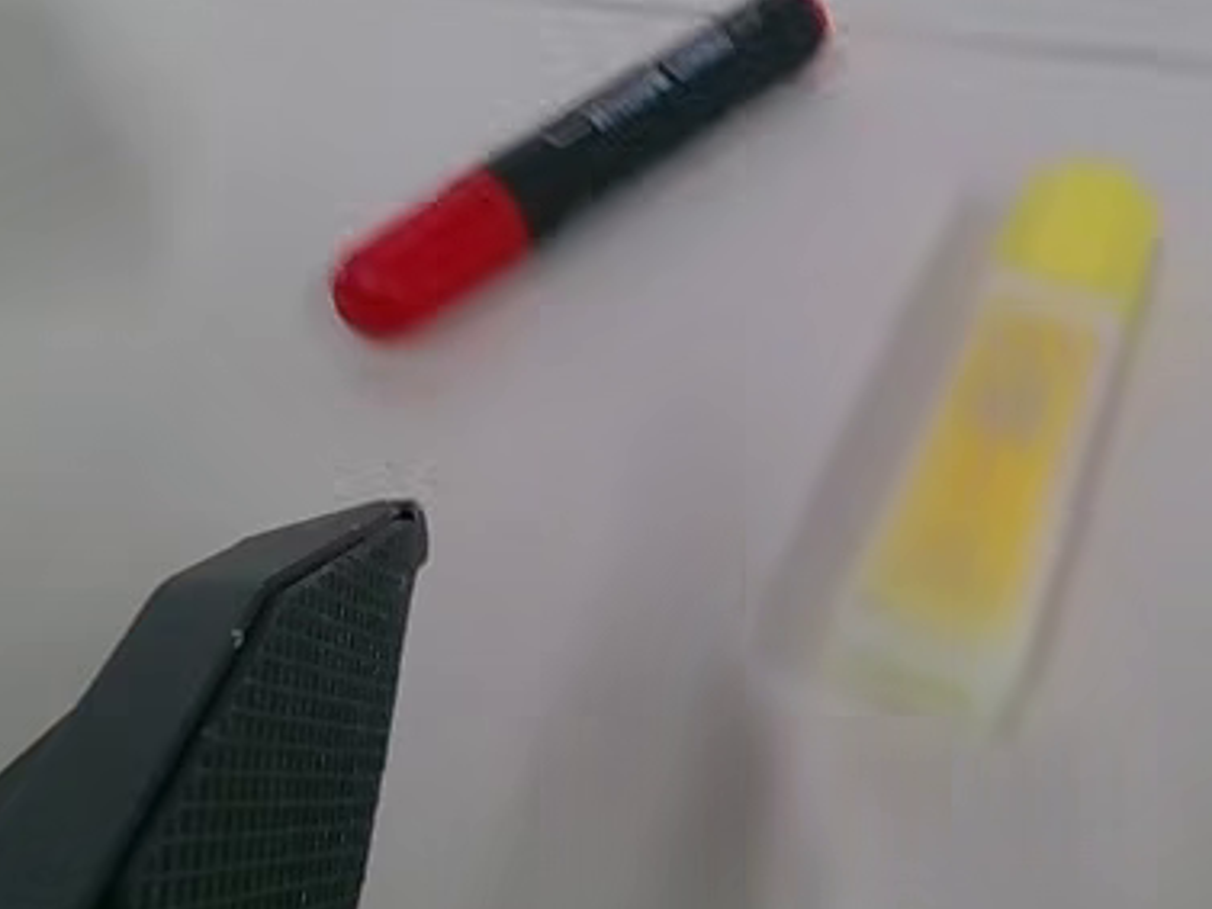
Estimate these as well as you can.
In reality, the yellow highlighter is 2 cm wide.
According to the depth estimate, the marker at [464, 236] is 20 cm from the camera.
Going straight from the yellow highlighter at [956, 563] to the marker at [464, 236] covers 10 cm.
